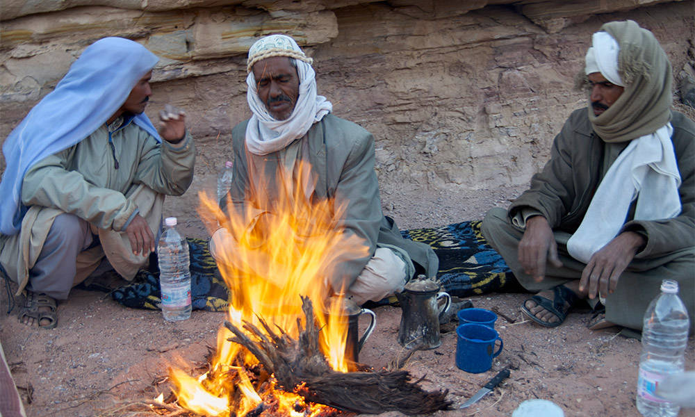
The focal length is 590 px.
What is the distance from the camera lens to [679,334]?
2.76 meters

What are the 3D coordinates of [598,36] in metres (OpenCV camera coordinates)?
(1.49, -1.02, 3.51)

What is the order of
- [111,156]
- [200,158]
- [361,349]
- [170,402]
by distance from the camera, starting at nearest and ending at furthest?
[170,402] → [361,349] → [111,156] → [200,158]

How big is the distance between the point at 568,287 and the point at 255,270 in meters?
2.01

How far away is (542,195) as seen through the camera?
12.5 feet

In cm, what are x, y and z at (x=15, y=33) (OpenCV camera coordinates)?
(-278, -147, 496)

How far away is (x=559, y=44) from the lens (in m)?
6.70

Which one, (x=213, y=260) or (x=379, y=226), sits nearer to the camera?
(x=379, y=226)

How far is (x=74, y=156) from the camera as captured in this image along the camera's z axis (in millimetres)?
4047

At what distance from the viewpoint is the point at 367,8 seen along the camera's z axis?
6031 mm

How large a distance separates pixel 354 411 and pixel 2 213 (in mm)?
2754

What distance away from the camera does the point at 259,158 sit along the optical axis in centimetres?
385

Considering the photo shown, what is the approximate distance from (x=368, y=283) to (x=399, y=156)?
3.14 metres

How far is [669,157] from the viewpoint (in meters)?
3.44

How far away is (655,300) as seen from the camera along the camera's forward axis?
9.25 feet

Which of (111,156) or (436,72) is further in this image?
(436,72)

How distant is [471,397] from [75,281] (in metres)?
2.94

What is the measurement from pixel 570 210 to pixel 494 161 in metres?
2.79

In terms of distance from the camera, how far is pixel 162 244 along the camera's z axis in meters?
4.18

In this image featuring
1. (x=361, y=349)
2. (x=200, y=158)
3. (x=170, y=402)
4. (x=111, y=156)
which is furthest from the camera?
(x=200, y=158)

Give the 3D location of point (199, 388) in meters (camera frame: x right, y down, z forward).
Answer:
(-0.68, 0.83, 2.73)

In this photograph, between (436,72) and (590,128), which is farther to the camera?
(436,72)

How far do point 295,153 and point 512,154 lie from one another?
3.70m
